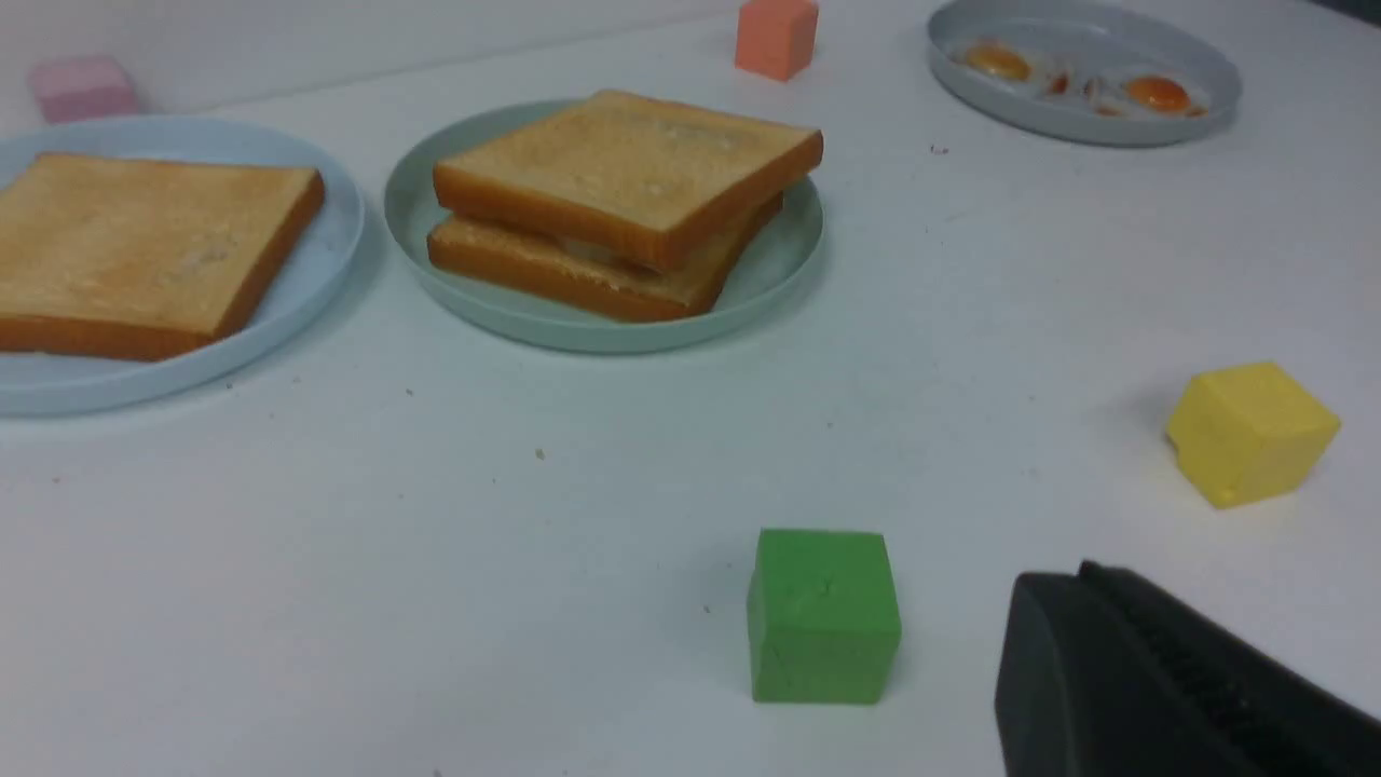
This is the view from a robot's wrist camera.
If the pink cube at pixel x=83, y=90 stays put and the yellow cube at pixel x=1248, y=430 is nudged so they touch, which way is the yellow cube at pixel x=1248, y=430 nudged, left or right, as the camera sees it? left
If the screen darkens row by row starting at the bottom, which of the pink cube at pixel x=83, y=90 or the yellow cube at pixel x=1248, y=430 goes dark first? the yellow cube
Would tapping the yellow cube at pixel x=1248, y=430 from the left move it closer to the middle of the image? no
